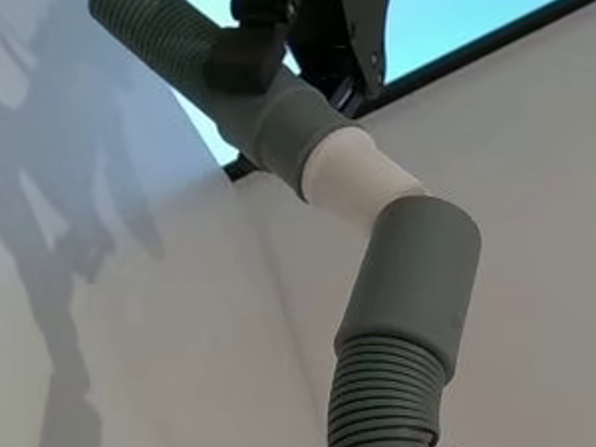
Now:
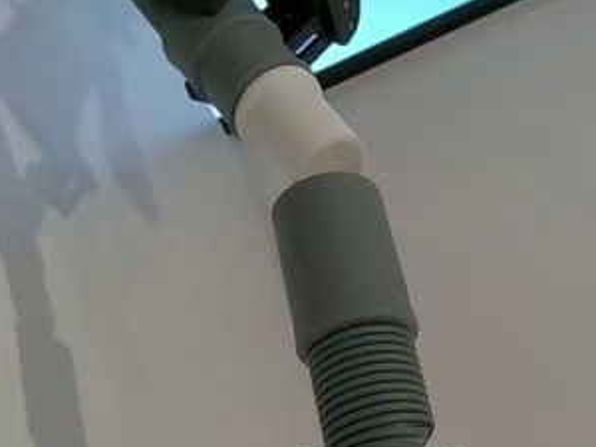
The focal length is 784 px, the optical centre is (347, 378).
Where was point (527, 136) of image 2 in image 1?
[524, 175]
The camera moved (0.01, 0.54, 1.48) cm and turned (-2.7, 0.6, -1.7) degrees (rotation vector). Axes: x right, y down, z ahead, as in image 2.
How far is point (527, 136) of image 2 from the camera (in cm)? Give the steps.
In image 1: (524, 175)
Lens distortion: small
Without the rotation = (524, 175) rotated by (2.7, -0.6, 1.7) degrees = (524, 141)
Parallax in y = 141 - 136 = 5 px, too small to triangulate
Depth by eye ~ 124.6 cm
